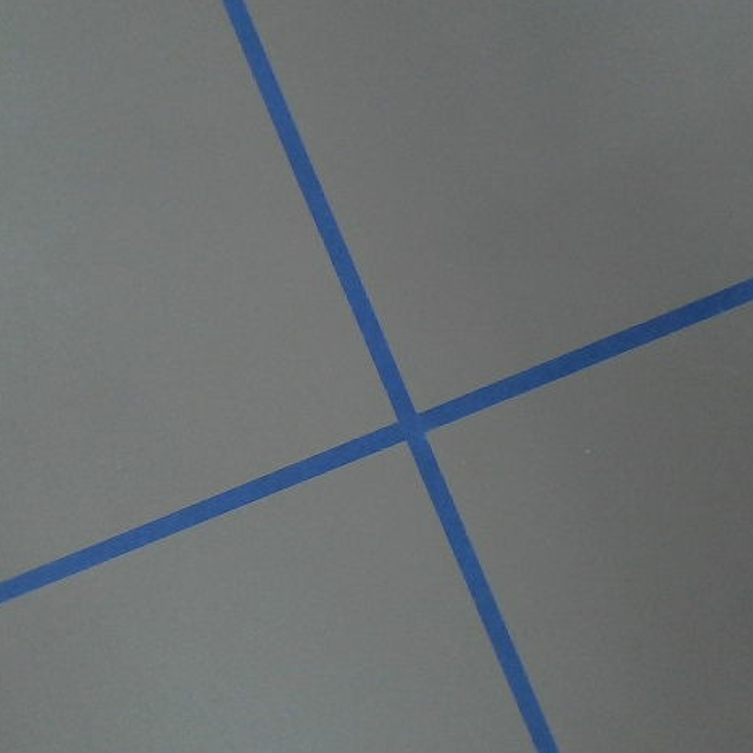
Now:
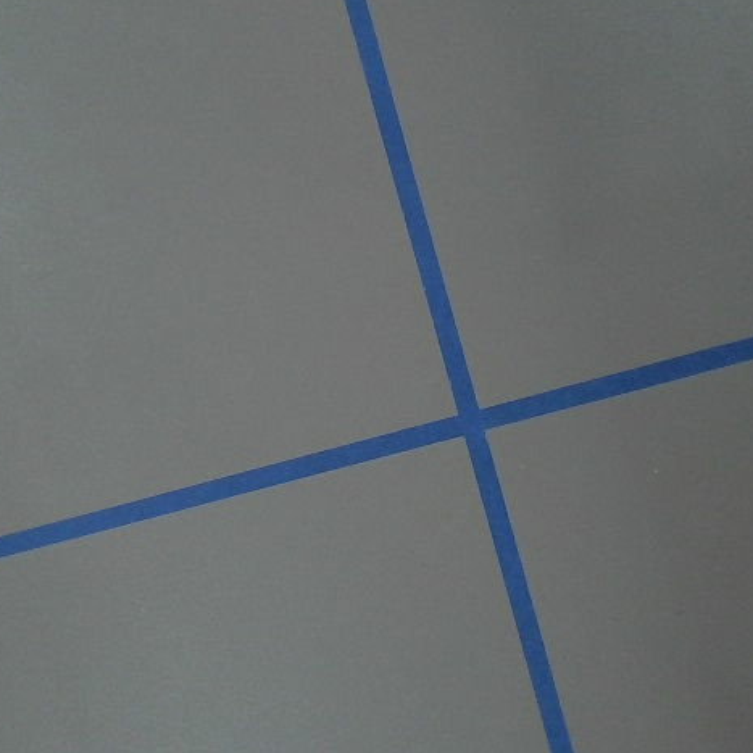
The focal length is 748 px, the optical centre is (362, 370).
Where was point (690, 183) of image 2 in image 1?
[588, 177]
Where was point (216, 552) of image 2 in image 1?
[191, 576]
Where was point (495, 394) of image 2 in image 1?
[430, 397]
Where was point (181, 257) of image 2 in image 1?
[122, 305]
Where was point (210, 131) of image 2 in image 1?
[134, 183]
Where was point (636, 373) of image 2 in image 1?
[558, 362]
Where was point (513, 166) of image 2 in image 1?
[421, 182]
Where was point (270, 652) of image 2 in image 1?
[252, 662]
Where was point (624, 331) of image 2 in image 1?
[543, 324]
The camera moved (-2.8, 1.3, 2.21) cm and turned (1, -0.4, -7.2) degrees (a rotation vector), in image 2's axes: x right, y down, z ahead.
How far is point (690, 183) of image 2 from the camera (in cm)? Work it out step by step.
In image 1: (588, 177)
Lens distortion: small
Corrected for the turn = (588, 177) rotated by (-1, 0.4, 7.2) degrees = (614, 220)
Parallax in x = 614 - 690 = -76 px
Pixels from centre = 614 - 362 = 252 px
Depth = (focal length * move right - pixels from centre * move ahead) / parallax = (748 * (-2.8) - 252 * 2.21) / (-76) = (-2094.4 - 556.92) / (-76) = -2651.32 / (-76) = 34.9 cm
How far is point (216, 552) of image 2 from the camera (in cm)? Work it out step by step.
In image 1: (191, 576)
Lens distortion: small
Corrected for the turn = (191, 576) rotated by (-1, 0.4, 7.2) degrees = (170, 567)
Parallax in x = 170 - 216 = -46 px
Pixels from centre = 170 - 362 = -192 px
Depth = (focal length * move right - pixels from centre * move ahead) / parallax = (748 * (-2.8) - (-192) * 2.21) / (-46) = (-2094.4 - (-424.32)) / (-46) = -1670.08 / (-46) = 36.3 cm
